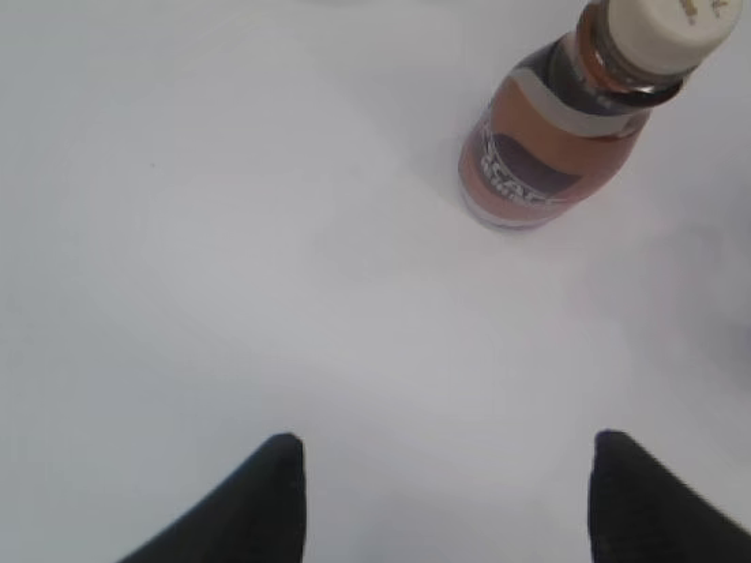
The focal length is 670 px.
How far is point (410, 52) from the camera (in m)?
0.324
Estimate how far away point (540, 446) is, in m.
0.314
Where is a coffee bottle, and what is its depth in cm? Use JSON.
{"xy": [545, 151], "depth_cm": 23.4}
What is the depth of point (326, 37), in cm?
31.7
